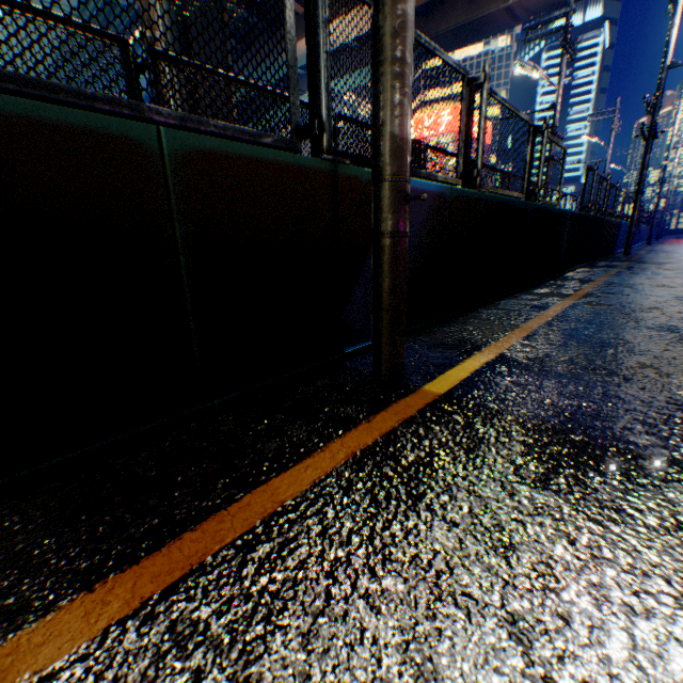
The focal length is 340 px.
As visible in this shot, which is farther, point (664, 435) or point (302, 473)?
point (664, 435)

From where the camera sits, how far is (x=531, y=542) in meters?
1.00

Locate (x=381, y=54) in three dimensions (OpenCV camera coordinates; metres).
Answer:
(0.19, -1.37, 1.64)

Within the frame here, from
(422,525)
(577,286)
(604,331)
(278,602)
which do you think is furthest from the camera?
(577,286)

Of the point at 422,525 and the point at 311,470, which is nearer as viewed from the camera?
the point at 422,525

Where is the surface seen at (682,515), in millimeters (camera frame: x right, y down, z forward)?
(1073, 549, 1074)

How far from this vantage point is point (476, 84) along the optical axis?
3732 millimetres

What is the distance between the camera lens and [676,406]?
5.75 ft

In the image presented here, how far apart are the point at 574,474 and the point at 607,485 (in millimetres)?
98

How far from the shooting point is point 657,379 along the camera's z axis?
207 cm

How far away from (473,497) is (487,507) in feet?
0.18

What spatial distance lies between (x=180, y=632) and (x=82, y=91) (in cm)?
202

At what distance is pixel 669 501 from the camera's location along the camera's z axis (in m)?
1.14

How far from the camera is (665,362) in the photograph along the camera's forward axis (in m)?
2.34

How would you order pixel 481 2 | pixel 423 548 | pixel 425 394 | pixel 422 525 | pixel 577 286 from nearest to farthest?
1. pixel 423 548
2. pixel 422 525
3. pixel 425 394
4. pixel 577 286
5. pixel 481 2

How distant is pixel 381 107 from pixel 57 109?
1.36 meters

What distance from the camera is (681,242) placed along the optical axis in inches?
1048

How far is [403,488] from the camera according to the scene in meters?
1.23

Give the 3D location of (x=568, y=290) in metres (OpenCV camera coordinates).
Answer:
(3.60, -0.80, 5.42)

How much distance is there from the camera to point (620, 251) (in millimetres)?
15430

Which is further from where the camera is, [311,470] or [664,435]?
[664,435]

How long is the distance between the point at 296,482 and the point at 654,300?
5.44 m

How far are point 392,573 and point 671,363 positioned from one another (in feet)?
8.46
